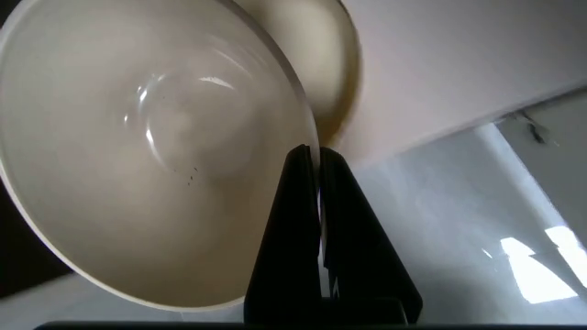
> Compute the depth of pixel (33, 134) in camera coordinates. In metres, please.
~0.151 m
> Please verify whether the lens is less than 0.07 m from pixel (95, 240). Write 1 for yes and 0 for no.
0
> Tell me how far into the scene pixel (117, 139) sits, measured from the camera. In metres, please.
~0.182 m
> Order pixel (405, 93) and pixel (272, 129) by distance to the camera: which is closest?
pixel (272, 129)
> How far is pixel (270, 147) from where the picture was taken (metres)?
~0.171 m
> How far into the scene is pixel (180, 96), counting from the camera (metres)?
~0.182 m
